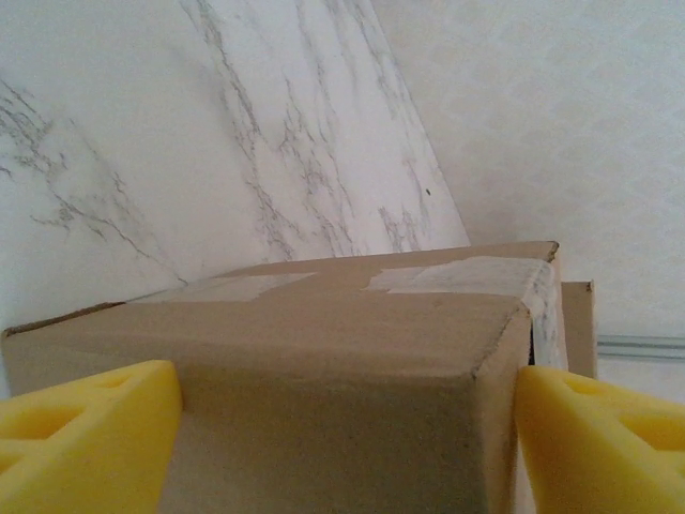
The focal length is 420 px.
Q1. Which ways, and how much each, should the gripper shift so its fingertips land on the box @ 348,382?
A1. The fingertips need to go 0.1 centimetres right, 1.7 centimetres up and 1.5 centimetres back.

